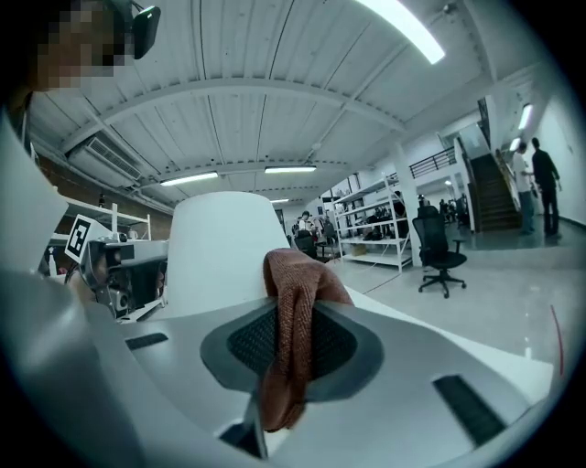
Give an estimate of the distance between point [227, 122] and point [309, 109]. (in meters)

Approximately 1.279 m.

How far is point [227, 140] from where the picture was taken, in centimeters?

205.0 cm.

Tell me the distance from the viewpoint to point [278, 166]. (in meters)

Roughly 2.747 m from the viewpoint.

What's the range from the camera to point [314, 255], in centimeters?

The depth is 316.4 cm.

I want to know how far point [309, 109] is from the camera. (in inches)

Its depth is about 66.7 in.

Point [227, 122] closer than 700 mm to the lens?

Nope

